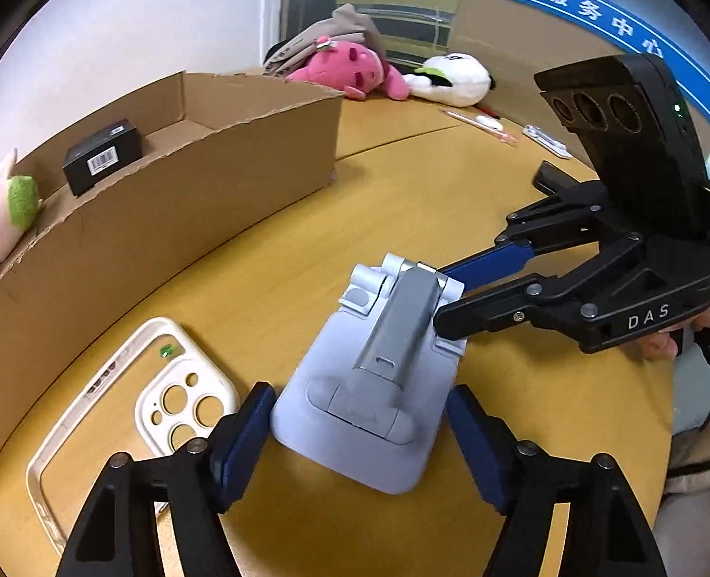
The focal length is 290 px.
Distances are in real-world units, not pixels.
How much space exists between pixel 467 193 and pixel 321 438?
0.249 meters

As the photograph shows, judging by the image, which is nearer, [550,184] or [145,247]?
[145,247]

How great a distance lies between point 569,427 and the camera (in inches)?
4.71

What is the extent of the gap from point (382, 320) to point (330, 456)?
62mm

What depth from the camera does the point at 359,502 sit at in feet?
0.315

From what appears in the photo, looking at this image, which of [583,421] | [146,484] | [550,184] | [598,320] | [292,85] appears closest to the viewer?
[146,484]

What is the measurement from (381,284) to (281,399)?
0.073 m

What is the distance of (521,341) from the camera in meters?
0.155

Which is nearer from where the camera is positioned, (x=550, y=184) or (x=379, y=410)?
(x=379, y=410)

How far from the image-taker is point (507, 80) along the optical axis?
506mm

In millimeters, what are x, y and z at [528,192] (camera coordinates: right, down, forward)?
(203, -116, 290)

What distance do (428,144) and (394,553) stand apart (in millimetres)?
392

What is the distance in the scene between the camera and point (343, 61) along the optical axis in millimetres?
386

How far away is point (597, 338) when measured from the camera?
7.5cm

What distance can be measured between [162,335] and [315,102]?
0.528 ft

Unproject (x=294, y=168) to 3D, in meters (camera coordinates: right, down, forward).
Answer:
(-0.041, -0.082, 0.185)

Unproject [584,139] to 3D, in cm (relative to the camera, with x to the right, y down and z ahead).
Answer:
(12.1, -8.3, 10.6)

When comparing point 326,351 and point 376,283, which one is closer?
point 326,351

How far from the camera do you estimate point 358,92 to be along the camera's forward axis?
0.431 m

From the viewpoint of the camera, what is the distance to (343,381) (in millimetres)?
111

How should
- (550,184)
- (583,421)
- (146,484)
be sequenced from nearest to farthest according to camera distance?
(146,484)
(583,421)
(550,184)

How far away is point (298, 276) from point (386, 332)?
2.80 inches

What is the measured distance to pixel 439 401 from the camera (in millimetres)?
115
